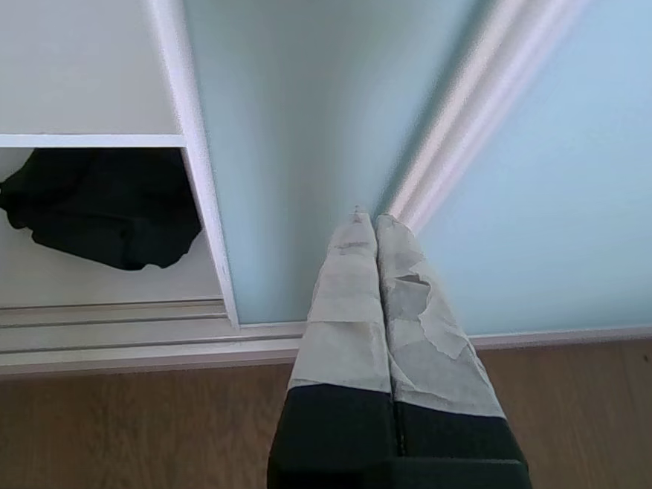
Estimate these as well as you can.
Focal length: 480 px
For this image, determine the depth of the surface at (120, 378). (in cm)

82.2 cm

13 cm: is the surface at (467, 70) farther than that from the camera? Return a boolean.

true

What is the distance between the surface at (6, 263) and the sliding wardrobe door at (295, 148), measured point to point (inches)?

28.5 in

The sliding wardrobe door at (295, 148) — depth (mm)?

331 mm

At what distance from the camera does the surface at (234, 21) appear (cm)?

23.6 cm

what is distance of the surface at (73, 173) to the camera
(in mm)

860 mm

